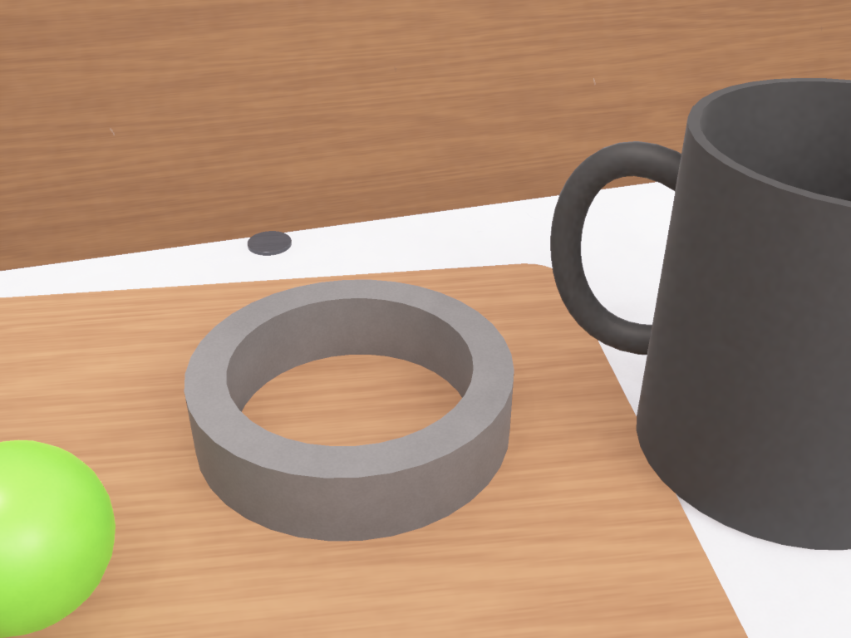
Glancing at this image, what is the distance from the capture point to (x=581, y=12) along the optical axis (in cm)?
71.7

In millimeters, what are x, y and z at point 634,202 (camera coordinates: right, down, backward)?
(100, -56, -431)

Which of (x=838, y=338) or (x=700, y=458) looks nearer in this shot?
(x=838, y=338)

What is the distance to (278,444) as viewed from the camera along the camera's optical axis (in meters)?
0.247

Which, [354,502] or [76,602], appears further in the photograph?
[354,502]

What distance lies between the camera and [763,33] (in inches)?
30.58

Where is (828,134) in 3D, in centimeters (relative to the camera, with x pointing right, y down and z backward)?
(12.1, -5.5, -27.0)

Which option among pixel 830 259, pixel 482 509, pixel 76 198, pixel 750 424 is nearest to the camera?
pixel 830 259

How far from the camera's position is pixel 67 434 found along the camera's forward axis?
287mm

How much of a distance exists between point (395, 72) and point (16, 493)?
0.553 meters

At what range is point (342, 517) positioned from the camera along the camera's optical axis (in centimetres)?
24.4

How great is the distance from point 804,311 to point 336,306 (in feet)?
0.511

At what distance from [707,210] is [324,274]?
0.618ft

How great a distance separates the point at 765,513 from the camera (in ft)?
0.805

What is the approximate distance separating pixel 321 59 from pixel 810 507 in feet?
1.752

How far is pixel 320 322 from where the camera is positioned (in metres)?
0.312

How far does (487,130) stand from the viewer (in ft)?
2.459
